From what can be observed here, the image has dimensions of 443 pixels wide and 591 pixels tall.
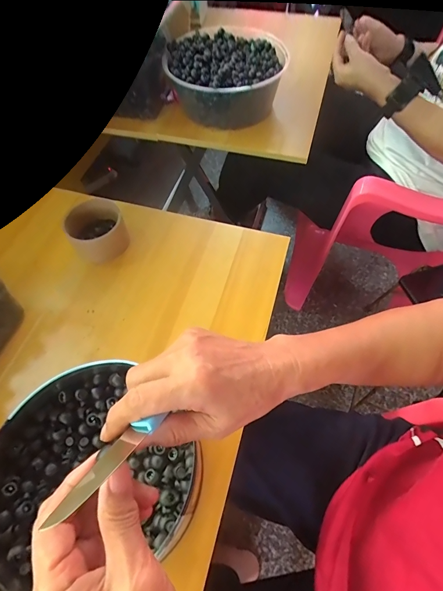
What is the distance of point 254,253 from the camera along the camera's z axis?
489 mm

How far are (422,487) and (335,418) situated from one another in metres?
0.24

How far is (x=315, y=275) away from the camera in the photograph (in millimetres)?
918

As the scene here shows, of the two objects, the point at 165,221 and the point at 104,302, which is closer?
the point at 104,302

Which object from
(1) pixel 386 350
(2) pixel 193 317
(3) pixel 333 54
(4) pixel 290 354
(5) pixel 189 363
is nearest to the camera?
(5) pixel 189 363

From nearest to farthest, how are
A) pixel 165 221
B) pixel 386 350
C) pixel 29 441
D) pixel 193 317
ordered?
pixel 386 350 → pixel 29 441 → pixel 193 317 → pixel 165 221

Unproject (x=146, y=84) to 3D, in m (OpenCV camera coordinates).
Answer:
(-0.153, -0.427, 0.662)

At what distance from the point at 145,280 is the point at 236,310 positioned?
0.14m

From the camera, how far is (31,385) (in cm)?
40.0

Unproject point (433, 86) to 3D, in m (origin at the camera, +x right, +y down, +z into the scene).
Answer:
(0.366, -0.361, 0.563)

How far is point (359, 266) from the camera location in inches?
43.80

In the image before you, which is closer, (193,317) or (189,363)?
(189,363)

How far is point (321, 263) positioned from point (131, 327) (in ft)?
1.97

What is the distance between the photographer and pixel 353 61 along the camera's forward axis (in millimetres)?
608

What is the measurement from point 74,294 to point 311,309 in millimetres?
760

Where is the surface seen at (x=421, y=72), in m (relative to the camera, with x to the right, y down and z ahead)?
(0.353, -0.395, 0.578)

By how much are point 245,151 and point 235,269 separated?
0.906ft

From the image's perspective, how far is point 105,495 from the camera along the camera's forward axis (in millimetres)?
199

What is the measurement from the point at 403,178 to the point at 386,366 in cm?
54.2

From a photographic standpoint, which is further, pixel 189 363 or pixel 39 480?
pixel 39 480

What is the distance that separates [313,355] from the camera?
0.886ft

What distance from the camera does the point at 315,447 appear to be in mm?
434

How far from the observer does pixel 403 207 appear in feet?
1.97
